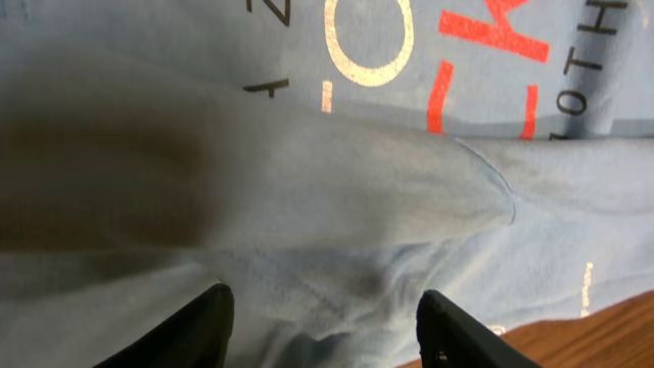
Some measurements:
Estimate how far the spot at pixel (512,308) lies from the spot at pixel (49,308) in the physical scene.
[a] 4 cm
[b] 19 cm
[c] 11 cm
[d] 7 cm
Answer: b
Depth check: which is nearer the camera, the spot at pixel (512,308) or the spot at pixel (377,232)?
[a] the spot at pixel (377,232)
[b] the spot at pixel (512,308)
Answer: a
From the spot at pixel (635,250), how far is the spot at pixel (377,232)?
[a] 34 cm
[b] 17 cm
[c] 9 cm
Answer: b
